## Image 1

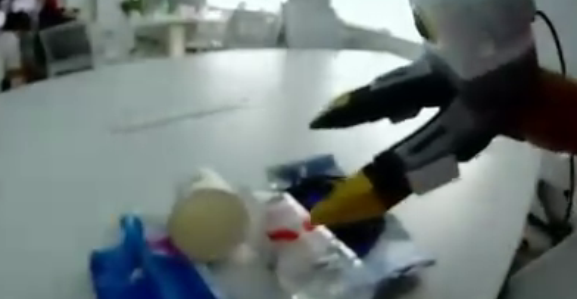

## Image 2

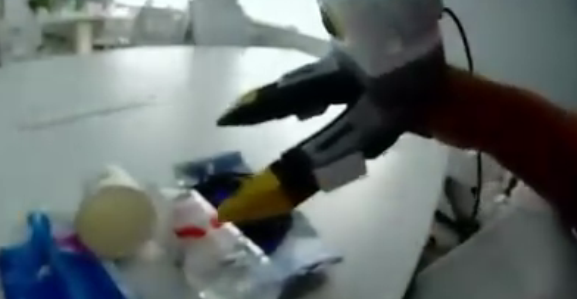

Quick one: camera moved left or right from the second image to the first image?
left
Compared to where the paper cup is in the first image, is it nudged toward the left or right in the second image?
left
